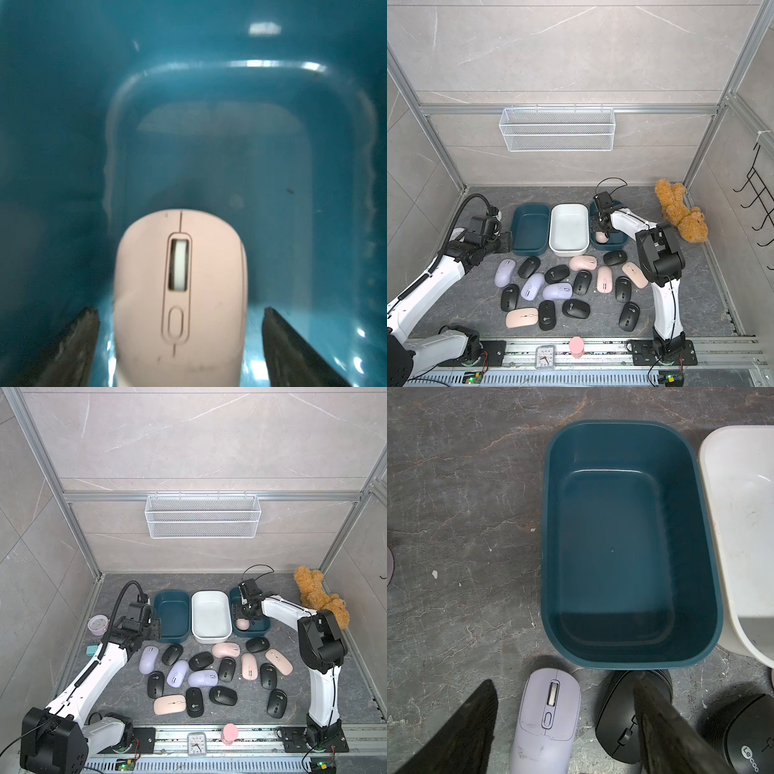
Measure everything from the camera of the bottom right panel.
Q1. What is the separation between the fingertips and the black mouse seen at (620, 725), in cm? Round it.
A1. About 15cm.

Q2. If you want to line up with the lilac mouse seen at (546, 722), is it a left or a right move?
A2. Left.

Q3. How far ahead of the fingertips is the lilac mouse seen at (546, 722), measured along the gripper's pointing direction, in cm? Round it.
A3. About 6cm.

